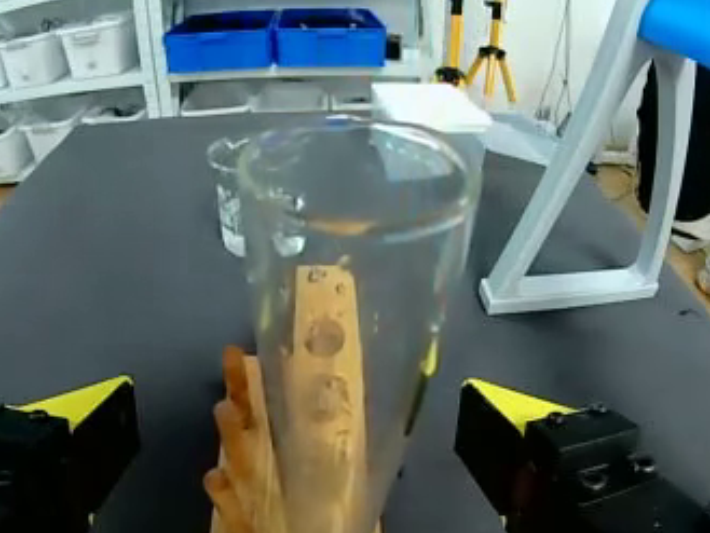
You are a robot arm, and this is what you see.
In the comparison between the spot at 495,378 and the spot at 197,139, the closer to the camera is the spot at 495,378.
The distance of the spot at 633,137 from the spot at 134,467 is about 3040mm.
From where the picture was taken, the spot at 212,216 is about 398mm away.
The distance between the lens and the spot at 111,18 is 1465mm.
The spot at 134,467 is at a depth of 209mm.
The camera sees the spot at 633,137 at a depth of 2413mm.
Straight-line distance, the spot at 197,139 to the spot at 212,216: 191mm.
